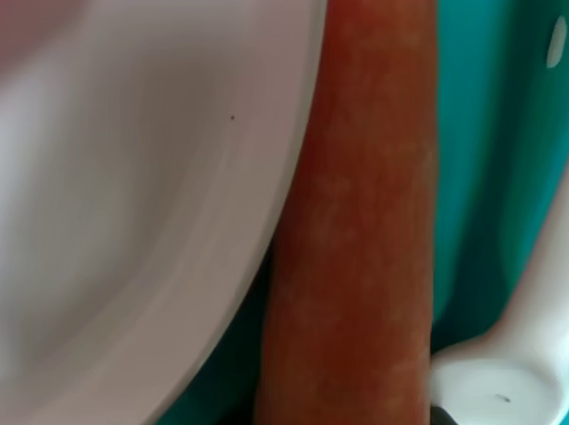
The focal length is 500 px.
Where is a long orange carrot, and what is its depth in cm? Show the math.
Location: (341, 407)
Edge pixels: (275, 249), (431, 254)
Size in pixels = sqrt((431 - 275)**2 + (254 - 249)**2) = 156 px
Physical size ~ 2.3 cm
Distance from the camera = focal length * physical size / size in pixels = 500 * 2.3 / 156 = 7.4 cm
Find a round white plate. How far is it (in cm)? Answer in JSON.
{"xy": [63, 196], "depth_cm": 7.8}
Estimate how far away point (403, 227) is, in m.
0.071
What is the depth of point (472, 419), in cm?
9.2
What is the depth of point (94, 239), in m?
0.080
